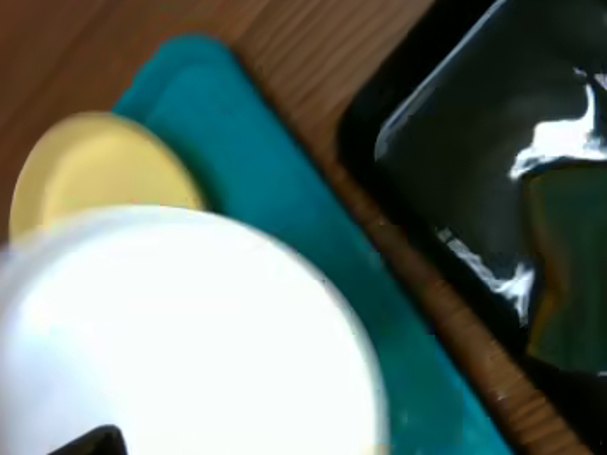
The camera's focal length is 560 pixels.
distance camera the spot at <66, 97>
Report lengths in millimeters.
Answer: 473
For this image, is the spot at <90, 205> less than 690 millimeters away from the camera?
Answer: yep
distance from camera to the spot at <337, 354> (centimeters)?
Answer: 21.8
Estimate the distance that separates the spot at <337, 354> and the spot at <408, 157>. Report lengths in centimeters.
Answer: 13.8
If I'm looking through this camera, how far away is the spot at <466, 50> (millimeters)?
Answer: 292
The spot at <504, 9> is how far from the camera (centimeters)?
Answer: 28.1
